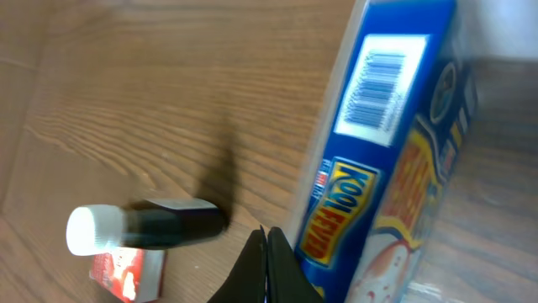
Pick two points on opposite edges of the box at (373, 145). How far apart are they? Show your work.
Real size ~ 9.0 cm
Edges: (319, 129), (451, 169)
Apparent size = sqrt((451 - 319)**2 + (169 - 129)**2) = 138 px
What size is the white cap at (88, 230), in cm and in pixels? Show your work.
Real size ~ 3.4 cm
Edges: (66, 230), (123, 230)
Apparent size = 123 - 66 = 57 px
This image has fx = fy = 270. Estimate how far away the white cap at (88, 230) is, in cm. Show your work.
Distance from the camera = focal length * real size / apparent size = 270 * 3.4 / 57 = 16.1 cm
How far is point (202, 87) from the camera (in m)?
0.286
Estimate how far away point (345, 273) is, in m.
0.081
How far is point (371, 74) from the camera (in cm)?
8.5
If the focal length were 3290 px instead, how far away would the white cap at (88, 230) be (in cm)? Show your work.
Distance from the camera = focal length * real size / apparent size = 3290 * 3.4 / 57 = 196.2 cm
